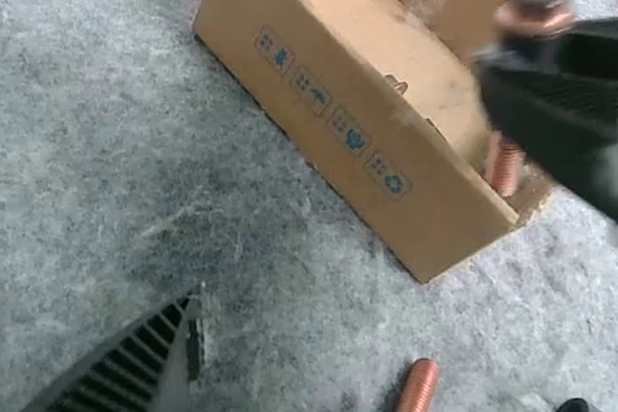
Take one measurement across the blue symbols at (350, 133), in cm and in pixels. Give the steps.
Real size ~ 1.8 cm
Endpoints: (333, 116), (365, 148)
Apparent size = sqrt((365 - 333)**2 + (148 - 116)**2) = 45 px
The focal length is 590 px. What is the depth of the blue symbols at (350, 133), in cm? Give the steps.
Depth = focal length * real size / apparent size = 590 * 1.8 / 45 = 23.6 cm
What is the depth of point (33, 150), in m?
0.204
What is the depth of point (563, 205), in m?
0.304
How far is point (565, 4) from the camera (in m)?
0.160
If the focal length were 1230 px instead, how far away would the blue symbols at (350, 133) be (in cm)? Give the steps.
Depth = focal length * real size / apparent size = 1230 * 1.8 / 45 = 49.2 cm
